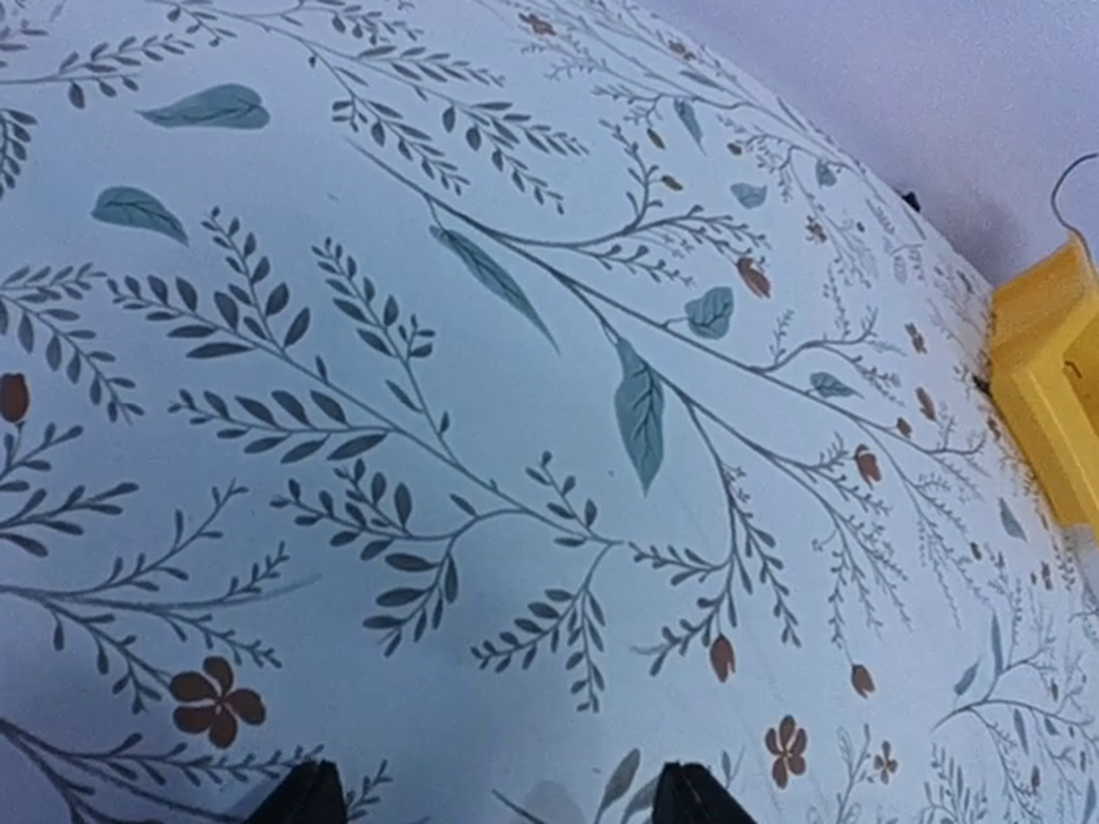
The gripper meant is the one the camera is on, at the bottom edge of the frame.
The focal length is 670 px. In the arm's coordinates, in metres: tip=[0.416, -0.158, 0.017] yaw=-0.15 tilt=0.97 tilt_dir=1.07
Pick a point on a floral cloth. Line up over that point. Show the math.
Floral cloth: at (431, 392)
Spot straight below the gripper: (457, 790)
Error right in the image ≈ -0.009 m
Error up in the image ≈ 0.077 m
Image right, in the arm's axes = (cos(yaw), sin(yaw)) = (cos(-0.15), sin(-0.15)) = (0.989, -0.149)
Image up, in the arm's axes = (-sin(yaw), cos(yaw)) = (0.149, 0.989)
Move = error right × image right + error up × image up = -0.009 × (0.989, -0.149) + 0.077 × (0.149, 0.989) = (0.003, 0.077) m
Goal = tip + move = (0.416, -0.158) + (0.003, 0.077) = (0.419, -0.081) m
Distance to move = √(0.003² + 0.077²) = 0.077 m
Lined up before the move (within 0.02 m)? 0.077 ≥ 0.02, so no
